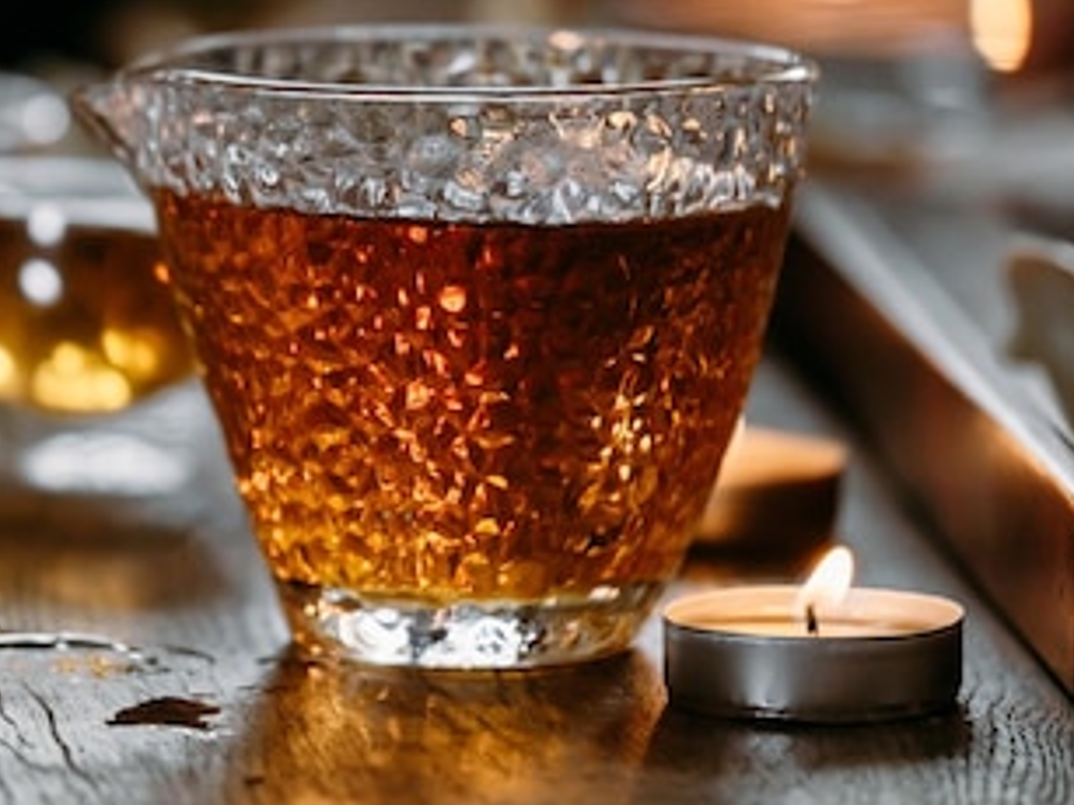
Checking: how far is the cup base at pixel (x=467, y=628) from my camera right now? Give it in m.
0.670 m.
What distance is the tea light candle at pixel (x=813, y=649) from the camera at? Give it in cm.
65.1 cm, roughly.
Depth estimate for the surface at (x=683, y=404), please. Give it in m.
0.670 m.
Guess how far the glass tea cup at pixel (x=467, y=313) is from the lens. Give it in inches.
25.7 in, roughly.
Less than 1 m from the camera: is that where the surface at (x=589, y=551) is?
yes
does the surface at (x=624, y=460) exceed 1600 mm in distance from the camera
no
